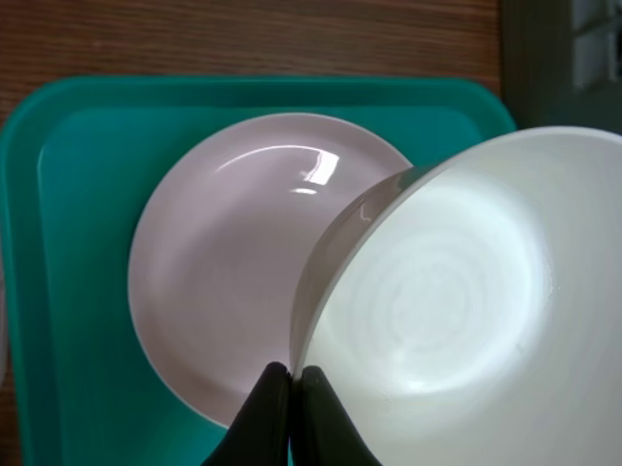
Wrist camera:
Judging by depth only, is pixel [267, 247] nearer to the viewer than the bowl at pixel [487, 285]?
nope
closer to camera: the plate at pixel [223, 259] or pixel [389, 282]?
pixel [389, 282]
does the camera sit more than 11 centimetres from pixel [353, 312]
yep
